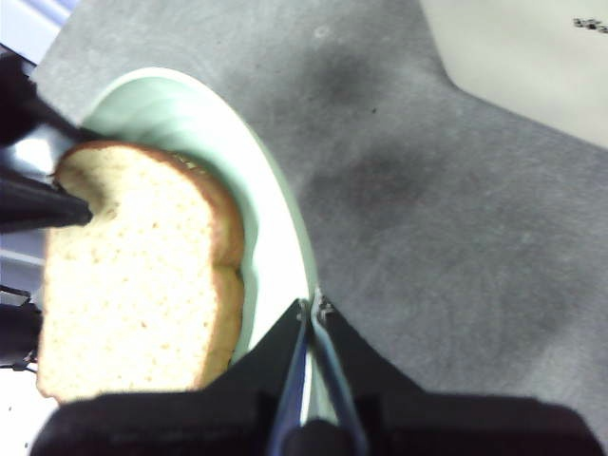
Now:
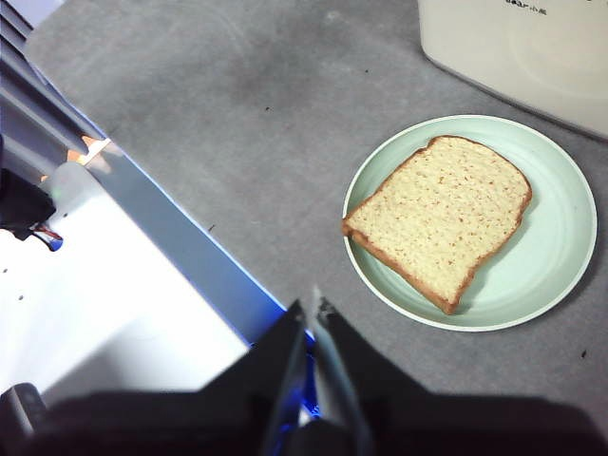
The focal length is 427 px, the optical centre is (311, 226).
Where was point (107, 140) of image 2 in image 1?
hidden
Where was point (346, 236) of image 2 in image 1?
hidden
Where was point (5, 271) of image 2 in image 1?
[12, 405]
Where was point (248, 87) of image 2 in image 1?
hidden
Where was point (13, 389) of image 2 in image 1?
out of view
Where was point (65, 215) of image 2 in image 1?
hidden
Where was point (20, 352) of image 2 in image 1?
out of view
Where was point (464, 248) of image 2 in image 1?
hidden
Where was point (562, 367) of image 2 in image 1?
out of view
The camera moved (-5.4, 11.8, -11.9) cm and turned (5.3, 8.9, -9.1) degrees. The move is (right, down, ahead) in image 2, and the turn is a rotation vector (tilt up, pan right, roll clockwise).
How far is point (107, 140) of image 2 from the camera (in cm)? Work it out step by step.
Match in image 1: hidden, so can't triangulate
Depth: about 54.7 cm
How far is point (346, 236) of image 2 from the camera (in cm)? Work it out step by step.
Match in image 1: hidden, so can't triangulate
Depth: about 36.9 cm
